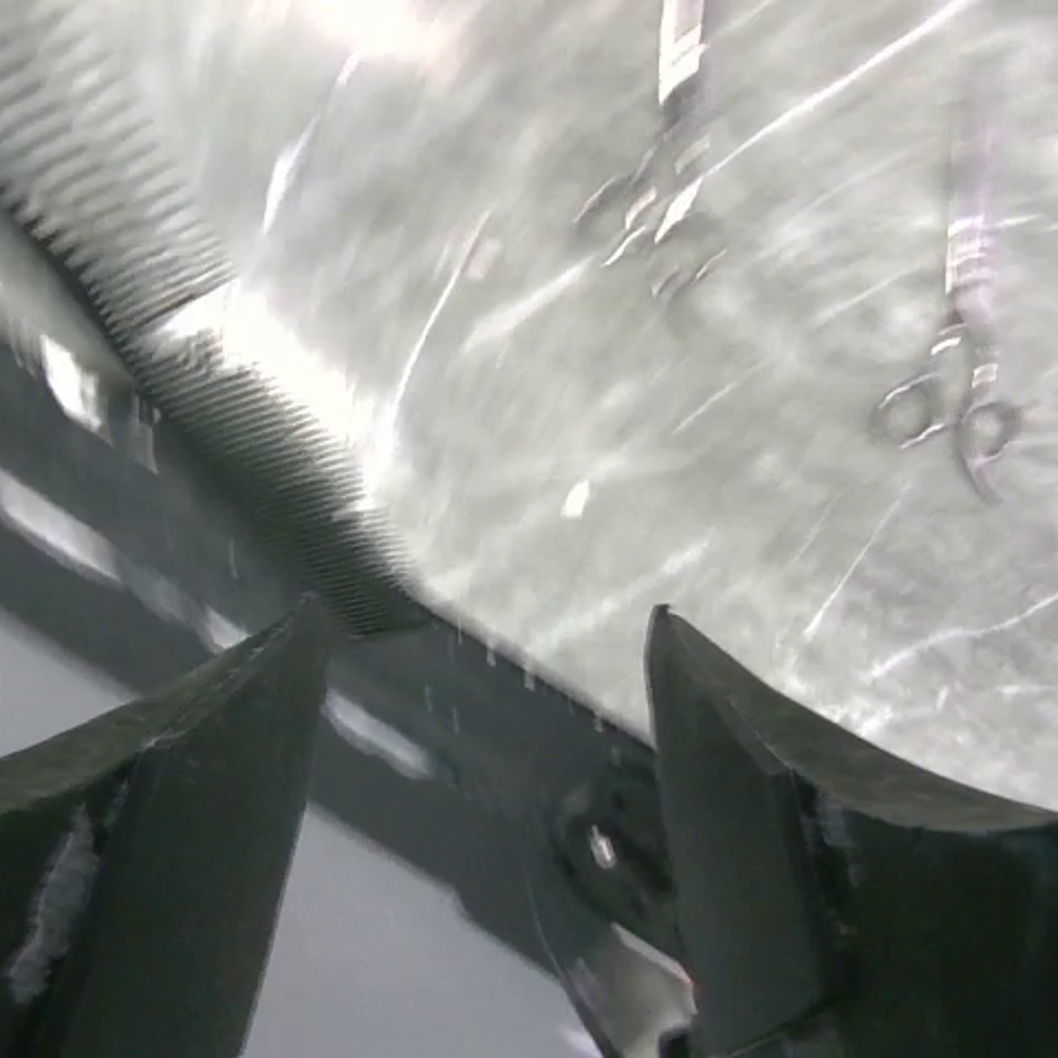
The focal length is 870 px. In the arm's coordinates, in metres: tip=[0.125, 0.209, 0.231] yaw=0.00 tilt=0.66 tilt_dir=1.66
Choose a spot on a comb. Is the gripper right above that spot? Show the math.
Comb: at (42, 120)
Spot straight below the gripper: (544, 455)
Error right in the picture ≈ -0.206 m
Error up in the picture ≈ 0.138 m
Picture right, in the arm's axes = (cos(yaw), sin(yaw)) = (cos(0.00), sin(0.00)) = (1.000, 0.000)
Picture up, in the arm's axes = (-sin(yaw), cos(yaw)) = (0.000, 1.000)
Move = error right · picture right + error up · picture up = -0.206 · (1.000, 0.000) + 0.138 · (0.000, 1.000) = (-0.206, 0.138) m
New position = tip + move = (0.125, 0.209) + (-0.206, 0.138) = (-0.081, 0.347) m
Distance to move = √((-0.206)² + 0.138²) = 0.248 m
Lined up (within 0.02 m)? 0.248 ≥ 0.02, so no
